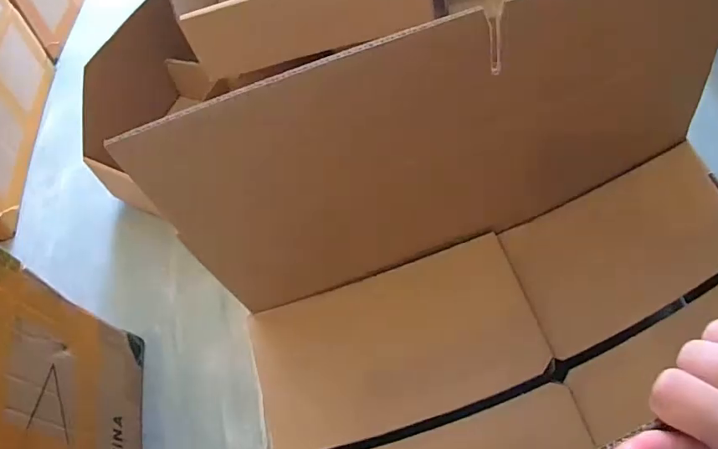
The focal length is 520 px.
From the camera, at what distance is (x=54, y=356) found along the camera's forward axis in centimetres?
52.6

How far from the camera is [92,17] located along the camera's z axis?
1.30 metres

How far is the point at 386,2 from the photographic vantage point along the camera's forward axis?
561 mm

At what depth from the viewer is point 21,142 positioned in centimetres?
99.1

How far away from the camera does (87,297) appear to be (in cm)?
82.8

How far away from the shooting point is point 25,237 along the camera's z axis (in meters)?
0.89

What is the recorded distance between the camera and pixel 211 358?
710 millimetres

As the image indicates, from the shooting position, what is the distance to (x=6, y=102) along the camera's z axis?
3.046 feet
